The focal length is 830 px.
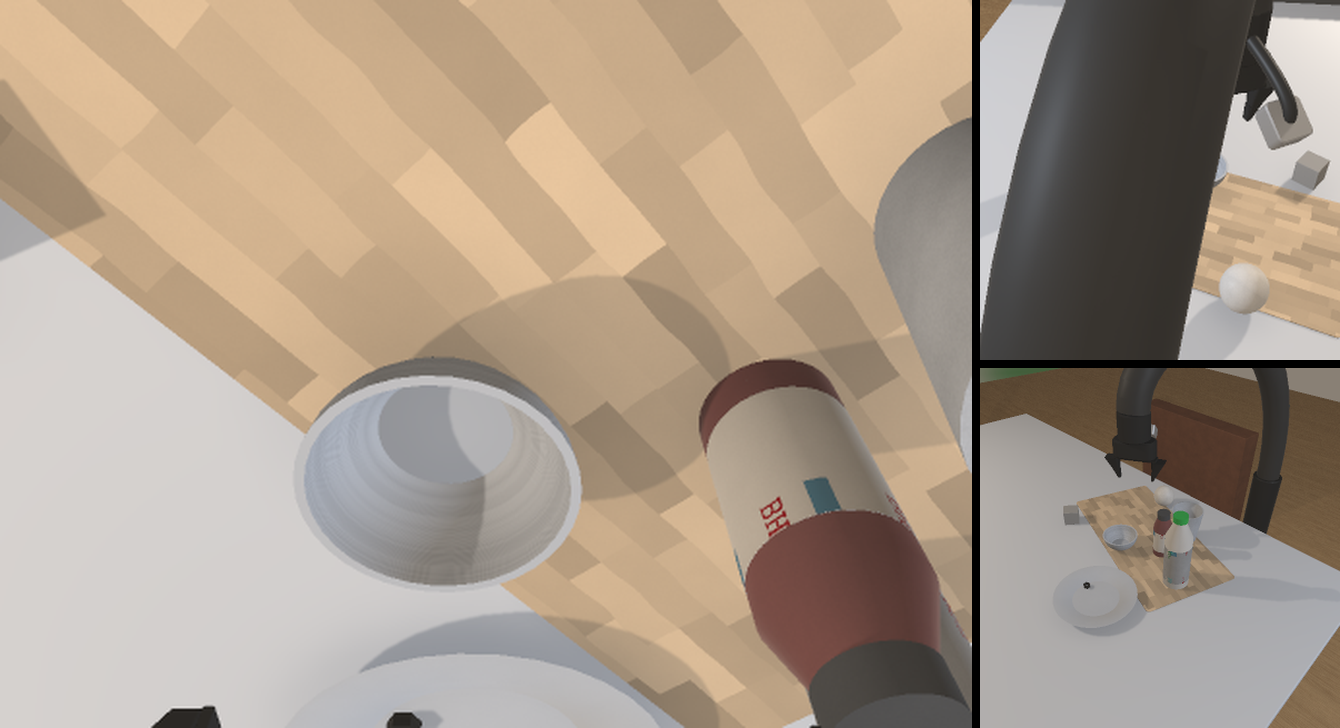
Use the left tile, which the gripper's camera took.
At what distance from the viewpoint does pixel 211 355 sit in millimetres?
253

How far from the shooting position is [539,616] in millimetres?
315

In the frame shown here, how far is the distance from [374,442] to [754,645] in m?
0.176

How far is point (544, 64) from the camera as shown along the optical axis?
8.01 inches

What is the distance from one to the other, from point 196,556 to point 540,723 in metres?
0.157

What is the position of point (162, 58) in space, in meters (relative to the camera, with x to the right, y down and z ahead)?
(-0.078, -0.073, 0.207)

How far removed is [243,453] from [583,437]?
112mm

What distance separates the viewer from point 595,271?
233 mm

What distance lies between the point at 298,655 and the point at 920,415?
0.248m

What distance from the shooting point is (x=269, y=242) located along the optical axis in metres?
0.232

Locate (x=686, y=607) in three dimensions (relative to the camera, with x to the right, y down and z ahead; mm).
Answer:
(76, 93, 308)

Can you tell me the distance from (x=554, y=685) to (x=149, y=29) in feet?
0.842

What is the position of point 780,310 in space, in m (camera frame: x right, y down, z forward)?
(0.086, -0.015, 0.237)

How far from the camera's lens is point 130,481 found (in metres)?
0.283

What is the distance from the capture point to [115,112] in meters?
0.214

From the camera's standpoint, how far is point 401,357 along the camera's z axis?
251 mm

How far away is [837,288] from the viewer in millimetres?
233
